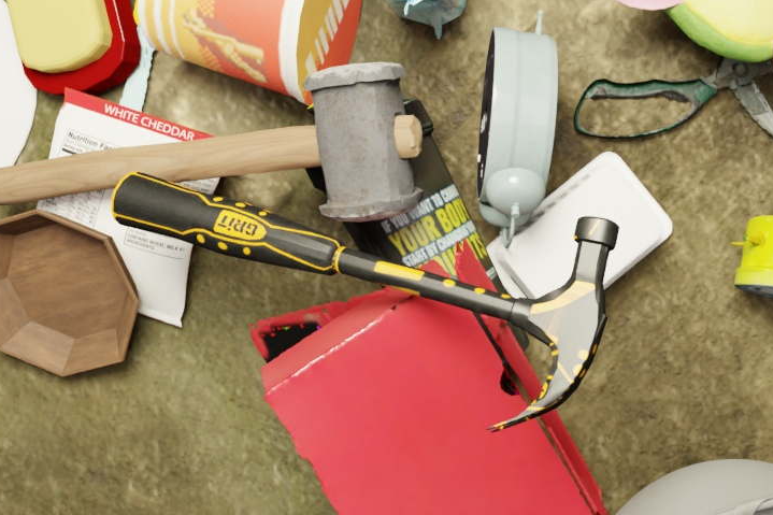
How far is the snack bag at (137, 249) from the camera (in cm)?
71.7
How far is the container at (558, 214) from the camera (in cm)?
72.2
